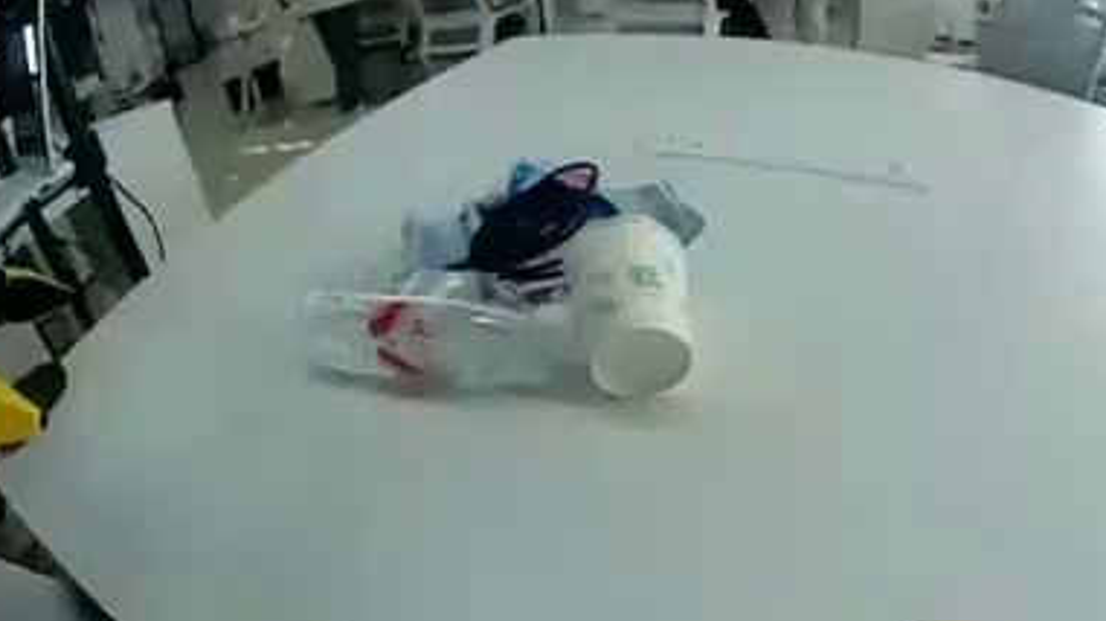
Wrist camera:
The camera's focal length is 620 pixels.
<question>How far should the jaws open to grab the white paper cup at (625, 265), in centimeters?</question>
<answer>5.6cm.</answer>
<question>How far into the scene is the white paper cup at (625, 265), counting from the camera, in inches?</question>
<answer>12.6in.</answer>
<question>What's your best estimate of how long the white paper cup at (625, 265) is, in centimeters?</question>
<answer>10.0cm.</answer>
